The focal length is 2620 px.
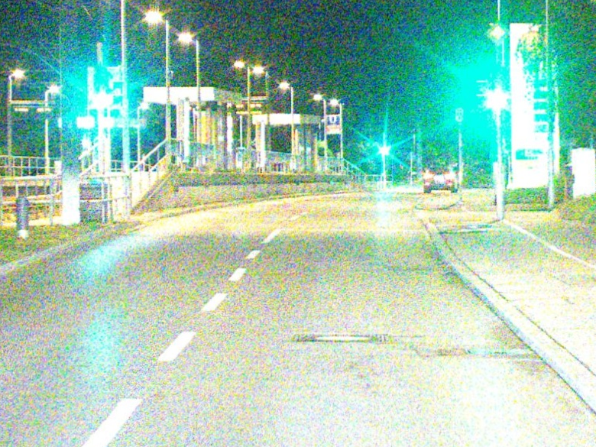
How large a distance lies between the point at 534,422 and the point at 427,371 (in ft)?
11.0

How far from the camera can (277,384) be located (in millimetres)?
17832

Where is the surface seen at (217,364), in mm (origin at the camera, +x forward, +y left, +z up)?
(19262, 594, -1031)

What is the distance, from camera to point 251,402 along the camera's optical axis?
650 inches

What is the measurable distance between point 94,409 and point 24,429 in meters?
0.91

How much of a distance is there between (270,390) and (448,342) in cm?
484

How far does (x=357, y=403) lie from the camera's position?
16.5 meters

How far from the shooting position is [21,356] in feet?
64.7

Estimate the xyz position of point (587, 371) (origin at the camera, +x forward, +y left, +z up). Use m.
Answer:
(17.84, -1.98, -1.00)

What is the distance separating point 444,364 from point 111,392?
3418mm

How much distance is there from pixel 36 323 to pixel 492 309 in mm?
5135

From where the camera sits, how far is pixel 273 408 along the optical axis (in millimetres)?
16058

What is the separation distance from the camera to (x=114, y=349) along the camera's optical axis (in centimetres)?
2067

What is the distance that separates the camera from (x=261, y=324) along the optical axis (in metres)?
24.0

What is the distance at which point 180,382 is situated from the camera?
1780 centimetres

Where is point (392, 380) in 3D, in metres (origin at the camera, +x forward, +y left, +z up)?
(17.91, -0.65, -1.07)

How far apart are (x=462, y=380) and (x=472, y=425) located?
3013mm

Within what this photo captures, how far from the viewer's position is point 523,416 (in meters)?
15.6
